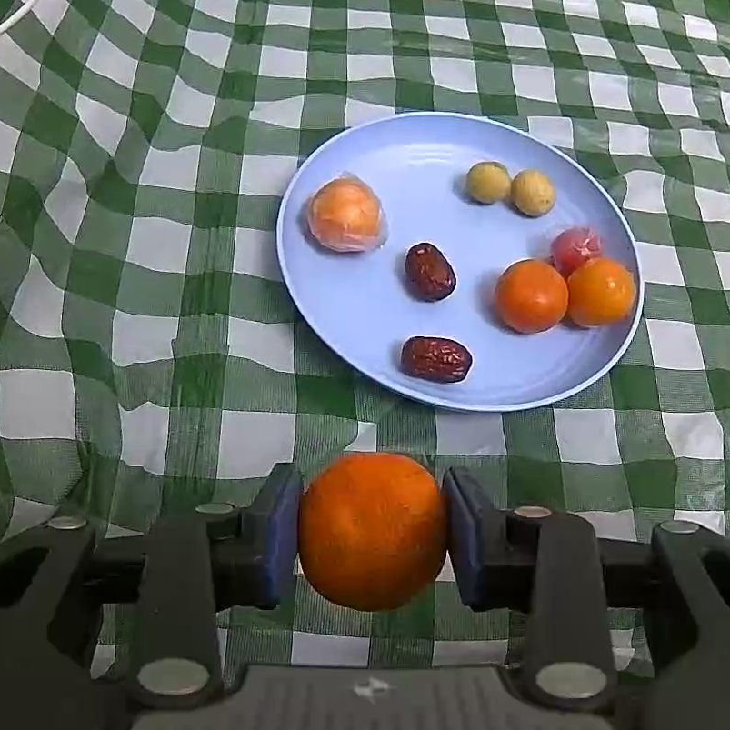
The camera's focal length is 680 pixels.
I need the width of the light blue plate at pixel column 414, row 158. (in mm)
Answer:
About 195 mm.
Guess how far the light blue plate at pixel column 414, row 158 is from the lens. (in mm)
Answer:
Its depth is about 395 mm.
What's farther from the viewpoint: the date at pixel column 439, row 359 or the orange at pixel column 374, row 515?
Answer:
the date
